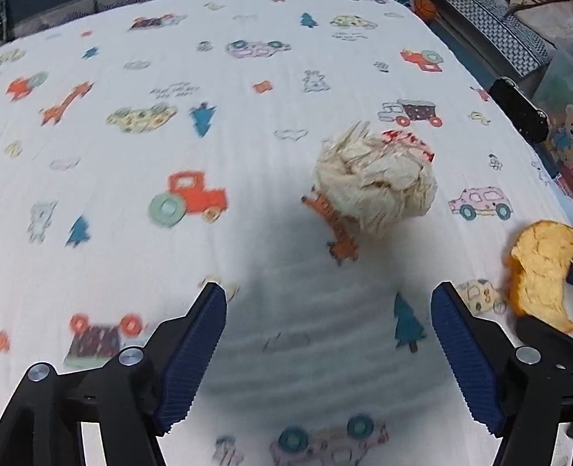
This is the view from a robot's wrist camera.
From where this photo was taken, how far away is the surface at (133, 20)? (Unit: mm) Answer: Around 275 mm
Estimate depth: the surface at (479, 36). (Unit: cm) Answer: Around 77.7 cm
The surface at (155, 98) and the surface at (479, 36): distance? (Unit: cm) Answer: Around 97.8 cm
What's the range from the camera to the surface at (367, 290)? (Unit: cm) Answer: Around 17.5 cm
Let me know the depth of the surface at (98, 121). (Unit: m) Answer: Around 0.211 m
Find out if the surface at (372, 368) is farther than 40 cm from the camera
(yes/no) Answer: No
